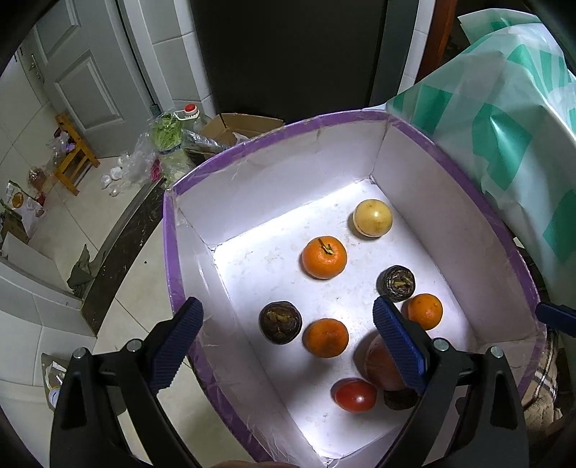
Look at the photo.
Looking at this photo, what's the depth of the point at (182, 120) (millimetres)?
The depth is 688 mm.

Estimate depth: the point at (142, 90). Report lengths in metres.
It's 0.661 m away.

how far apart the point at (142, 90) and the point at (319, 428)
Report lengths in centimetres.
About 121.0 cm.

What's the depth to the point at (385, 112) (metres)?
The depth is 0.205 m.

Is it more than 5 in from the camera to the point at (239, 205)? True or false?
true

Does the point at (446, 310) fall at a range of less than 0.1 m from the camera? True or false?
false

